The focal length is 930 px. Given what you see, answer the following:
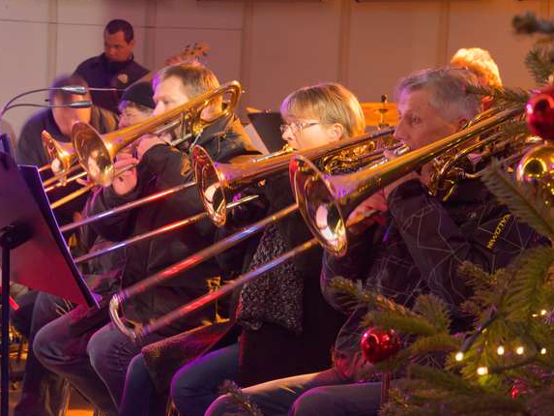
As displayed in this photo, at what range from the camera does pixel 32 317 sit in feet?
13.7

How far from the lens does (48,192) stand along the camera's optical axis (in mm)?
4409

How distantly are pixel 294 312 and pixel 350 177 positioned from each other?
851 mm

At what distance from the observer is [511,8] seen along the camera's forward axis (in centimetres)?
720

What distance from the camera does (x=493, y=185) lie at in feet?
3.63

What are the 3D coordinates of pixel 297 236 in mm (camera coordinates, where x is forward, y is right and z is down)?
(2748, 60, 84)

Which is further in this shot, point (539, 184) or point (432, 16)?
point (432, 16)

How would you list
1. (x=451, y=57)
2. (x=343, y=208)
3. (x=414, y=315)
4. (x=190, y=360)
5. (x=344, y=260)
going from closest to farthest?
(x=414, y=315) → (x=343, y=208) → (x=344, y=260) → (x=190, y=360) → (x=451, y=57)

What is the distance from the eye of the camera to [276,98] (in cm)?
792

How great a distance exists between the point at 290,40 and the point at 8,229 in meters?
5.76

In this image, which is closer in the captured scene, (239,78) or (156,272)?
(156,272)

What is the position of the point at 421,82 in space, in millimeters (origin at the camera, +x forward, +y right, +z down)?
(2383, 370, -322)

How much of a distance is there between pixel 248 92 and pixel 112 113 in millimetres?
2872

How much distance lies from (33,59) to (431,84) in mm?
6305

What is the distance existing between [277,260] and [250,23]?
18.4 feet

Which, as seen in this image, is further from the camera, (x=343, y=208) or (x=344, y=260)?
(x=344, y=260)

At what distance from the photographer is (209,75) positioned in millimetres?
3680

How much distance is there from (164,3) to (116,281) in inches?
191

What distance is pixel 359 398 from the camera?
222 centimetres

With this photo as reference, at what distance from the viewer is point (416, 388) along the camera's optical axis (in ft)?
4.04

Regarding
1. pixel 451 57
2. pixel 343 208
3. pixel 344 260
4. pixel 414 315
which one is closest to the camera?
pixel 414 315

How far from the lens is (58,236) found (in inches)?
91.8

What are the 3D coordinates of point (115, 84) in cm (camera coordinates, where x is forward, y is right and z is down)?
(628, -109, -83)
